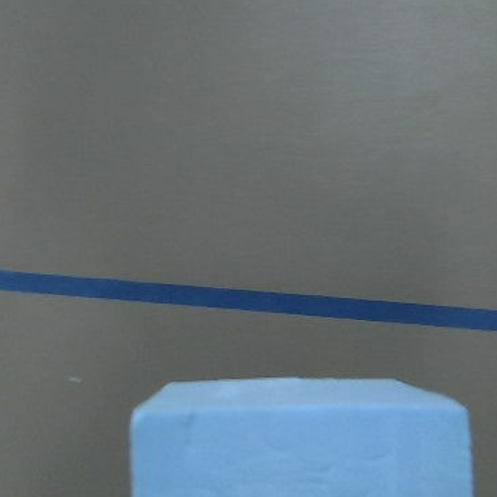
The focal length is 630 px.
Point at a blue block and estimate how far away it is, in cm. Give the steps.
Position in the image: (250, 467)
Opposite edges: (132, 467), (470, 467)
Span in pixels = 470 - 132 = 338 px
Real span ≈ 5.7 cm
Distance from the camera = focal length · real span / span in pixels = 630 · 5.7 / 338 = 10.6 cm
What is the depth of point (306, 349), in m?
0.296
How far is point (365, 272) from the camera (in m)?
0.300
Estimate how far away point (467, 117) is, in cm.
31.0
